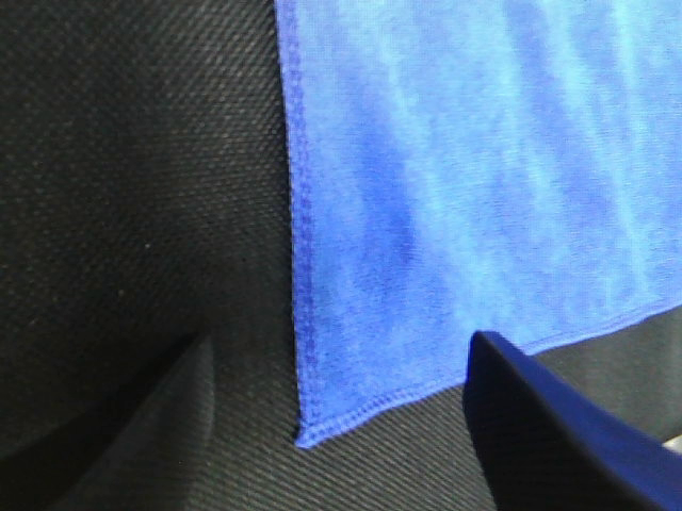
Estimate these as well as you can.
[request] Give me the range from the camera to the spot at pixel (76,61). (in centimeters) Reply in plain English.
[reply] As far as I can tell, the spot at pixel (76,61) is 9.9 cm from the camera.
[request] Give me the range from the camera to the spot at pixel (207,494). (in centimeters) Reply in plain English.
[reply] As far as I can tell, the spot at pixel (207,494) is 12.8 cm from the camera.
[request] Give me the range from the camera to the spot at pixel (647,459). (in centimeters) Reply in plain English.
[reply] As far as I can tell, the spot at pixel (647,459) is 7.0 cm from the camera.
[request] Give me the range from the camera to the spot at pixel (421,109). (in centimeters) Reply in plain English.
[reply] As far as I can tell, the spot at pixel (421,109) is 14.6 cm from the camera.
